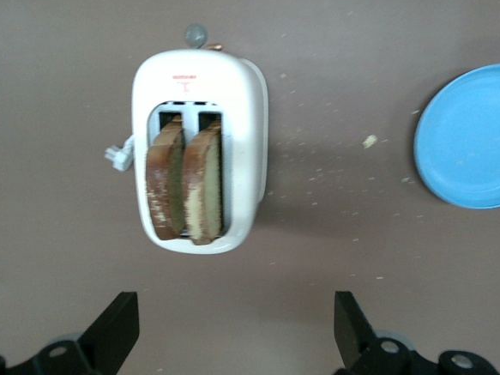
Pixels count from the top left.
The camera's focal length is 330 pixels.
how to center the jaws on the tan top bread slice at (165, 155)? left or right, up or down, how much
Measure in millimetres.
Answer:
Left: 72 millimeters, up: 66 millimeters.
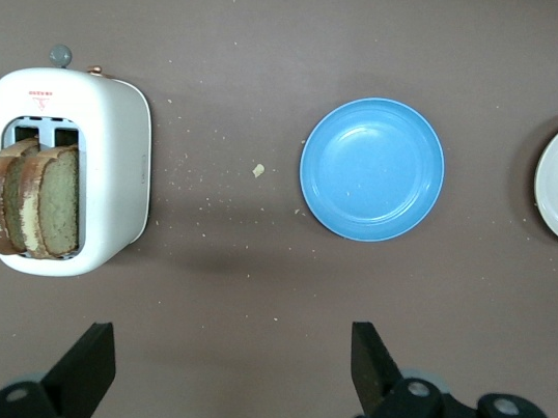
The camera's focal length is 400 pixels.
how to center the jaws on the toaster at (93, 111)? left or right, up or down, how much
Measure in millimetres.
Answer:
Left: 159 millimeters, up: 109 millimeters.
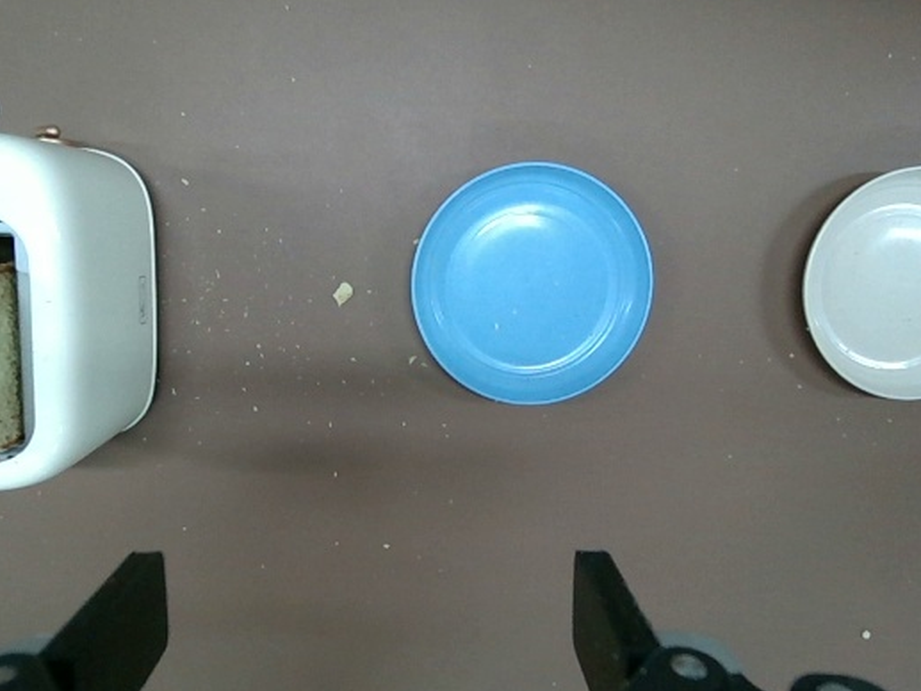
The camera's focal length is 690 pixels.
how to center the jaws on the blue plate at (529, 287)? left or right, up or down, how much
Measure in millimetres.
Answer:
Right: 105 millimeters, up: 40 millimeters.
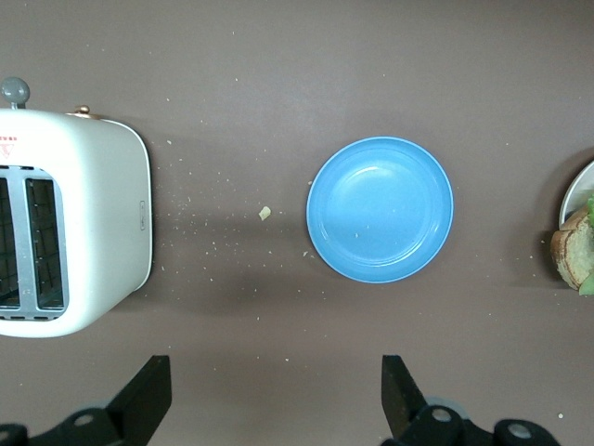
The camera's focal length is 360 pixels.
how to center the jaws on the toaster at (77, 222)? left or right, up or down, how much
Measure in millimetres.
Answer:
Left: 198 millimeters, up: 51 millimeters.
